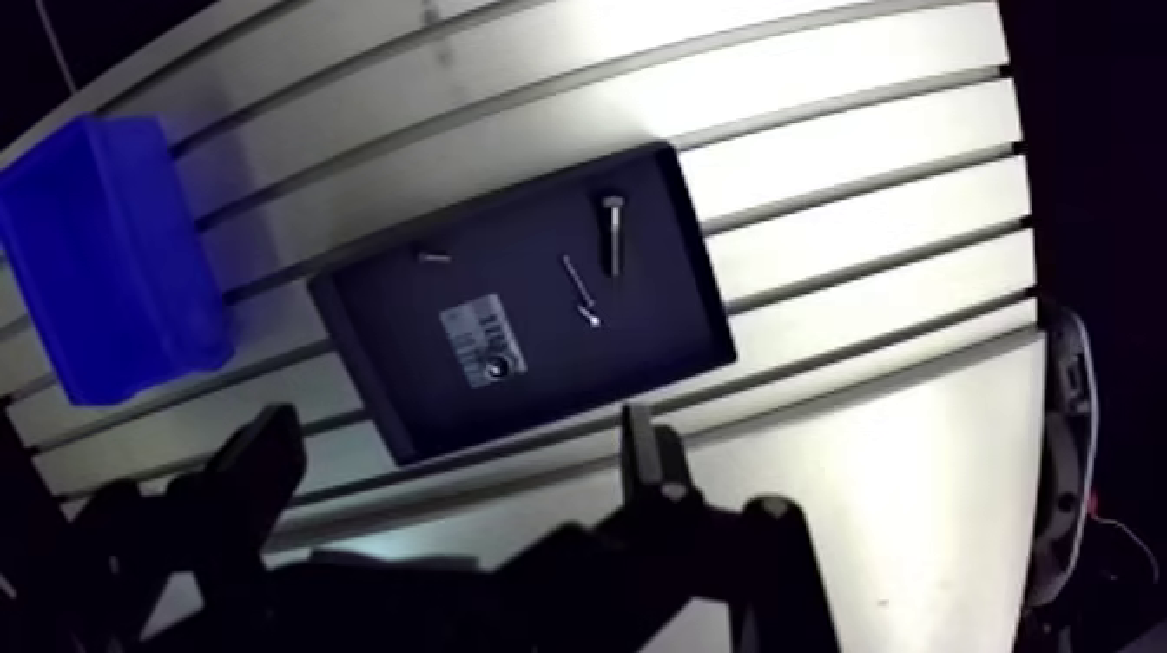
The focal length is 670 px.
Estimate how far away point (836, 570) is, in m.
0.443
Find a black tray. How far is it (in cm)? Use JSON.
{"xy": [443, 408], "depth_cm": 39.7}
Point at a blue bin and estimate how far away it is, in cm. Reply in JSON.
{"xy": [124, 299], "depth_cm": 37.4}
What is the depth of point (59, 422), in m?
0.415
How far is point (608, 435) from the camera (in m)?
0.415
